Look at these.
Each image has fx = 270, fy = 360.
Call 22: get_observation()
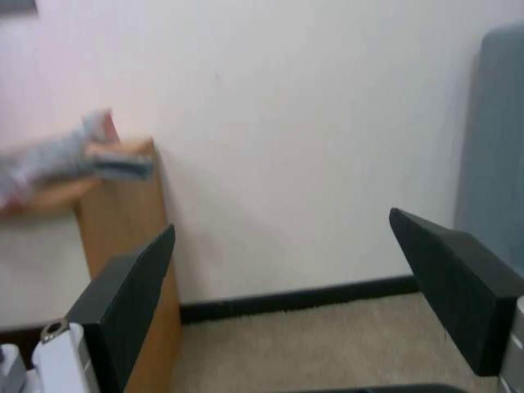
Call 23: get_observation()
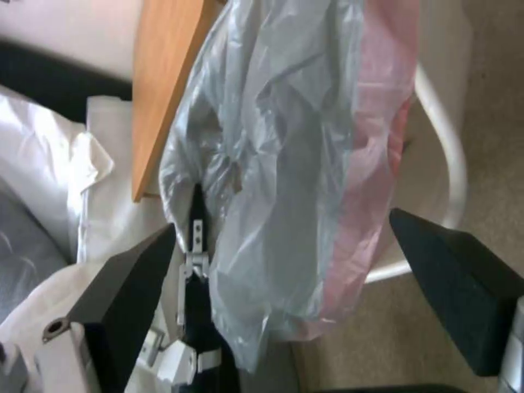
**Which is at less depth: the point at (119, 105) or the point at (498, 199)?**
The point at (498, 199).

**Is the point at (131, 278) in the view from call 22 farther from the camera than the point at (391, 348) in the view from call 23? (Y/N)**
N.

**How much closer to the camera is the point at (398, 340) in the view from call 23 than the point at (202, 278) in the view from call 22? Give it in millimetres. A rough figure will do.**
279 mm.

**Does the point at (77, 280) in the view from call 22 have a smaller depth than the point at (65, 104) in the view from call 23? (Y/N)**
Y.

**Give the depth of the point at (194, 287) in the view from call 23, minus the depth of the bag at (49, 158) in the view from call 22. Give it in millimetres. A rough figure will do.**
-109 mm.

